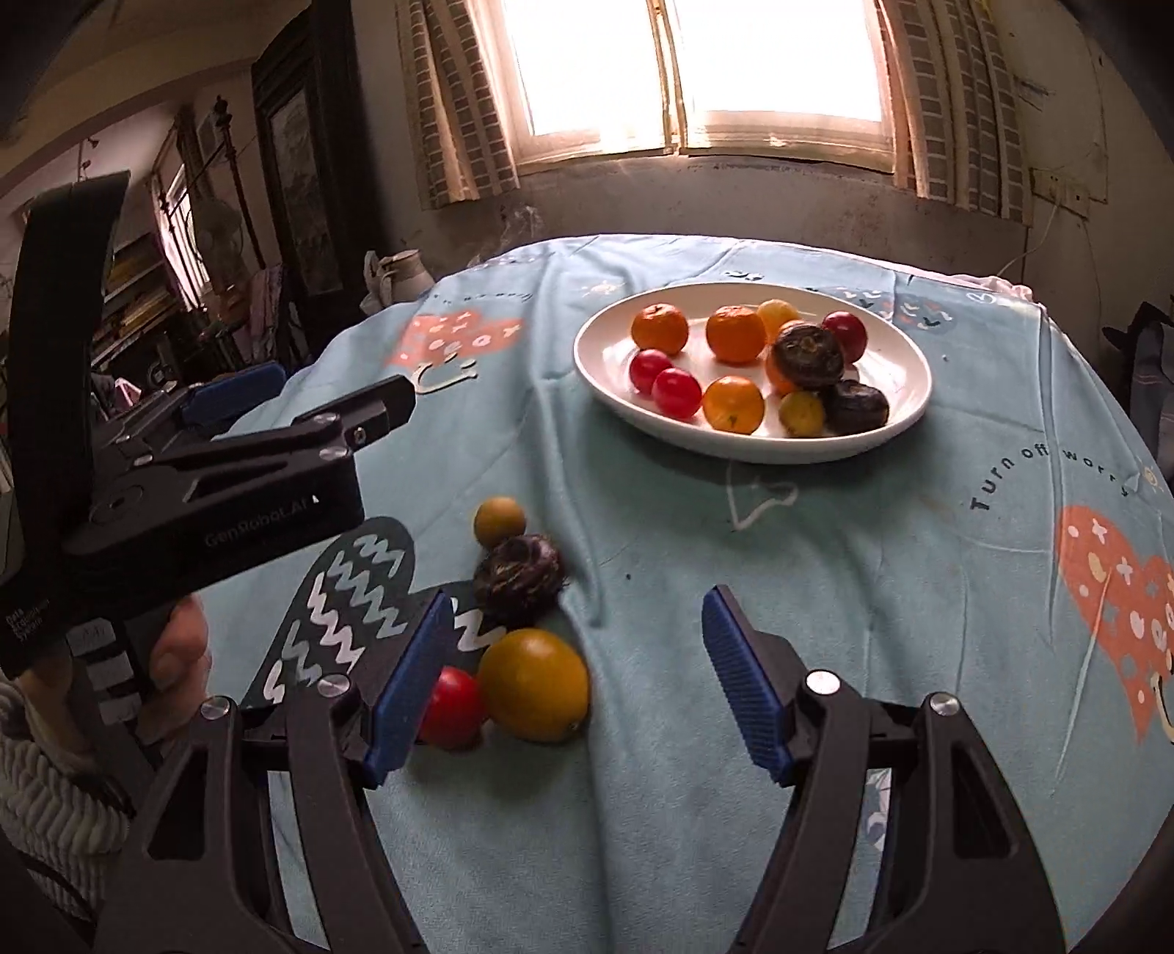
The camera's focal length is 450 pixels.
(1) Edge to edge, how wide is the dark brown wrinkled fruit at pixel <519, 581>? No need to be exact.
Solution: 4 cm.
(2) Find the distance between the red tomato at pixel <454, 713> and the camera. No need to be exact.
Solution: 13 cm.
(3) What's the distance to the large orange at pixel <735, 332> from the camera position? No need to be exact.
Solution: 30 cm.
